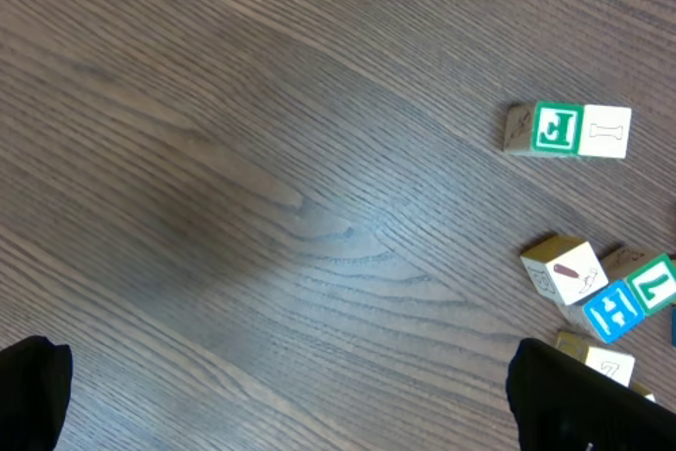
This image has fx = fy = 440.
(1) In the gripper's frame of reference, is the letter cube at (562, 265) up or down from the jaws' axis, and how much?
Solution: The up/down move of the end effector in its own frame that lines it up with the letter cube at (562, 265) is 7.9 cm down.
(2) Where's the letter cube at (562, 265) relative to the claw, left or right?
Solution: To grasp the letter cube at (562, 265), the jaws have to slide right.
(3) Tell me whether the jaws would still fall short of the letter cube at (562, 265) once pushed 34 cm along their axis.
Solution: no
